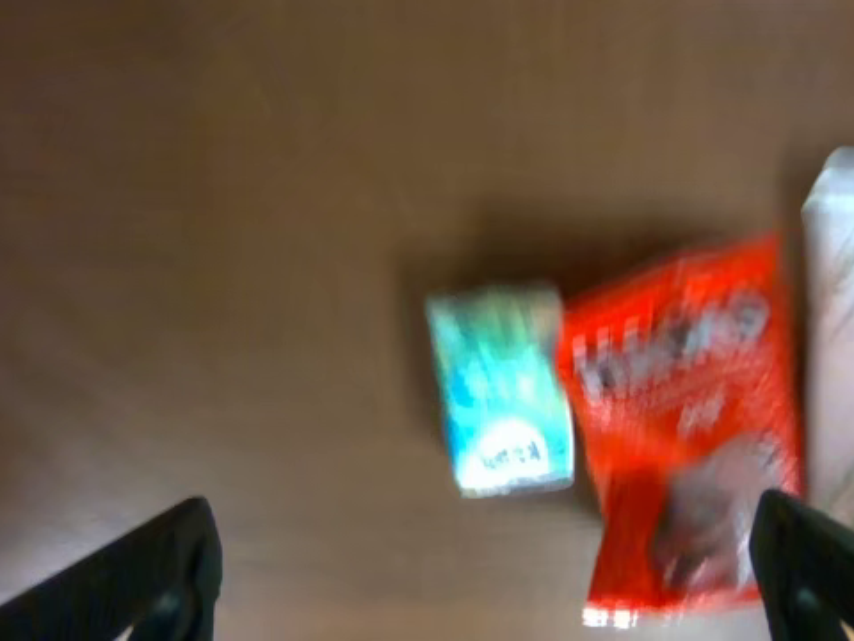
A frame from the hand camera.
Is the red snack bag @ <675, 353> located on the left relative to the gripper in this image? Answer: no
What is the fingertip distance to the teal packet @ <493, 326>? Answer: 12.0 cm
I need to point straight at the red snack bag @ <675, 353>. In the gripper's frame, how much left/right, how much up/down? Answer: right: 7.0 cm, down: 3.4 cm
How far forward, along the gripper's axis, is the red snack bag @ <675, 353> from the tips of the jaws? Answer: 12.0 cm
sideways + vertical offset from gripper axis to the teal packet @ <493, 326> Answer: right: 0.2 cm, down: 2.2 cm
